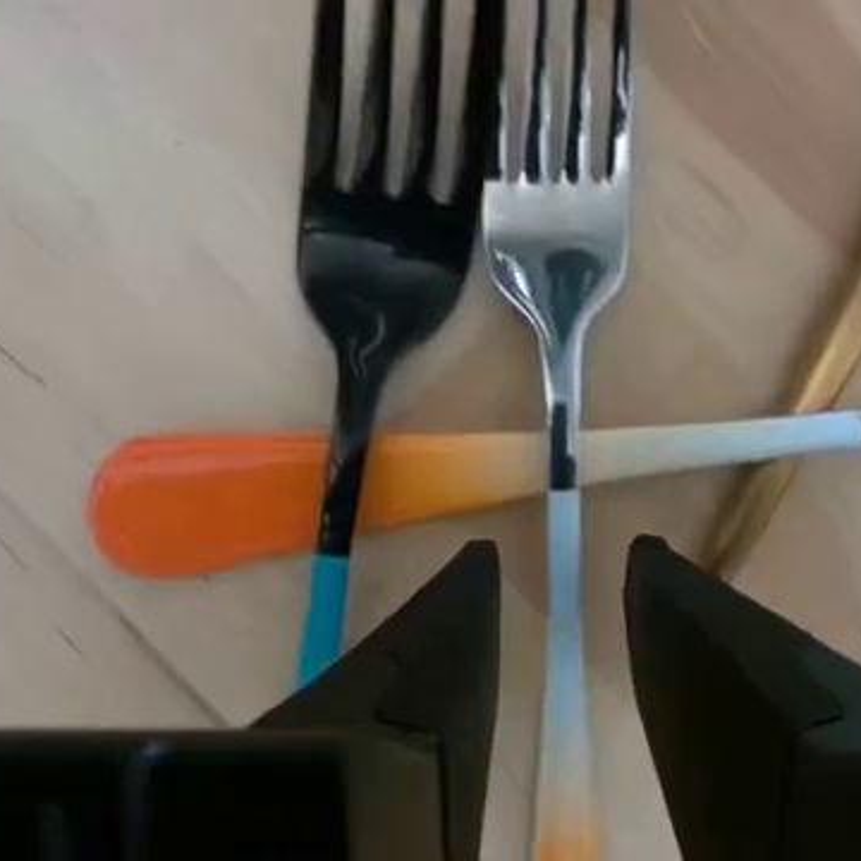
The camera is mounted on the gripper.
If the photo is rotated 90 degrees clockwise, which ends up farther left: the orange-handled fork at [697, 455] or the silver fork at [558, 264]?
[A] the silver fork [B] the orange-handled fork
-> B
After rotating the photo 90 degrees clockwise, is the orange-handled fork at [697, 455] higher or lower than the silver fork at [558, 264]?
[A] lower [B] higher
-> A
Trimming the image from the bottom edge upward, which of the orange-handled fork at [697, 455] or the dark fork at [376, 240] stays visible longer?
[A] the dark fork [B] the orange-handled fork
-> A
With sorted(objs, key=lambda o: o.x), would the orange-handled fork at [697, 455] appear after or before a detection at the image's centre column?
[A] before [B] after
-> B
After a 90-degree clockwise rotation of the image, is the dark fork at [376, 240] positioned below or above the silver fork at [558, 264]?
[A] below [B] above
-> B
